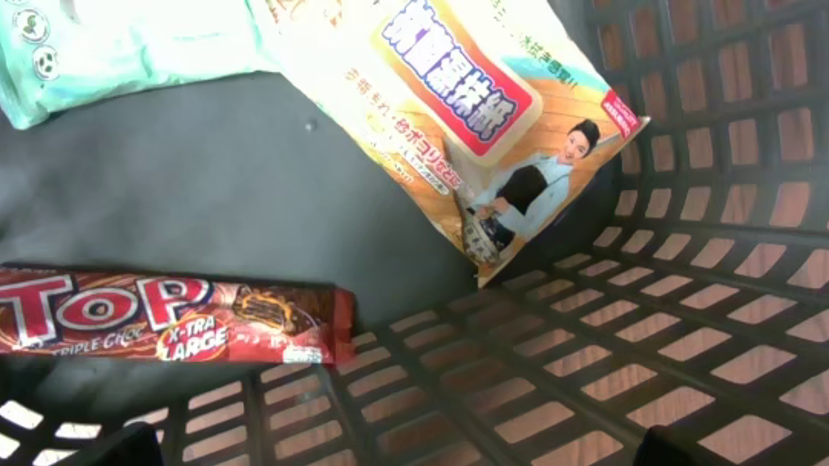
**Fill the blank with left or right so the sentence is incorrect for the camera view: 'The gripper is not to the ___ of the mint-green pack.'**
right

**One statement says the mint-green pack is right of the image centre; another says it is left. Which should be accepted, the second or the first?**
the second

